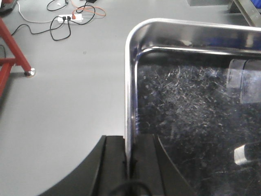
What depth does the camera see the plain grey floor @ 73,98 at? It's about 4.5 ft away.
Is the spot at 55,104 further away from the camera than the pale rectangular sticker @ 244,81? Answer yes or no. yes
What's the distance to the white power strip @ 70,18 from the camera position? The white power strip @ 70,18 sits about 7.3 ft away.
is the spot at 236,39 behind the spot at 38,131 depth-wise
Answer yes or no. no
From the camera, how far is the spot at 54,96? Its depth is about 4.5 ft.
